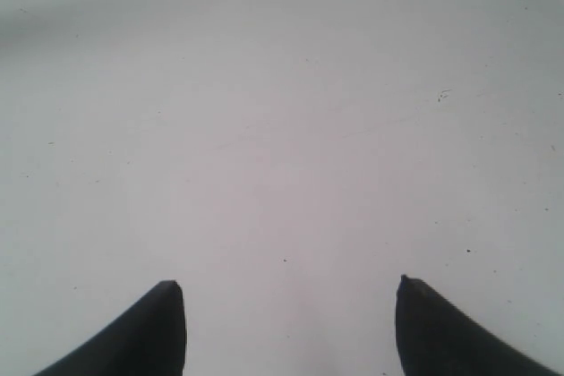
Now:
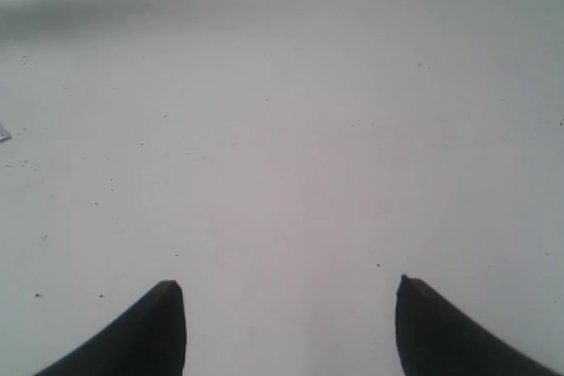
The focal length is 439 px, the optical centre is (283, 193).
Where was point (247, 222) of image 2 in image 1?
[151, 238]
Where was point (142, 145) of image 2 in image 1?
[29, 174]
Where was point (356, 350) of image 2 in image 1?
[271, 346]
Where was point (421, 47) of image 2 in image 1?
[308, 42]
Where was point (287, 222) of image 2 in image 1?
[193, 231]
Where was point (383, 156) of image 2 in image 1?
[282, 151]
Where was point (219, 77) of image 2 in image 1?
[109, 92]
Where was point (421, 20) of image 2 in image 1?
[306, 15]
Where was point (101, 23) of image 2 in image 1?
out of view
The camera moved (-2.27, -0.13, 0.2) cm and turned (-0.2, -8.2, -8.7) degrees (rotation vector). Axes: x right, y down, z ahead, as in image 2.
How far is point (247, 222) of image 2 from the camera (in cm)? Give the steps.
Same point in image 1: (151, 238)
Lens distortion: small
Without the rotation = (151, 238) rotated by (0.2, 8.2, 8.7) degrees = (212, 220)
Disparity in x = 212 - 247 = -35 px
Pixels from centre = 212 - 283 = -71 px
Depth = (focal length · move right - pixels from centre · move ahead) / disparity = (439 · (-2.27) - (-71) · 0.2) / (-35) = (-996.53 - (-14.2)) / (-35) = -982.33 / (-35) = 28.1 cm
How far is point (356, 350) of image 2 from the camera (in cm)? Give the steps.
Same point in image 1: (271, 346)
Lens distortion: small
Without the rotation = (271, 346) rotated by (0.2, 8.2, 8.7) degrees = (311, 346)
Disparity in x = 311 - 356 = -45 px
Pixels from centre = 311 - 283 = 28 px
Depth = (focal length · move right - pixels from centre · move ahead) / disparity = (439 · (-2.27) - 28 · 0.2) / (-45) = (-996.53 - 5.6) / (-45) = -1002.13 / (-45) = 22.3 cm
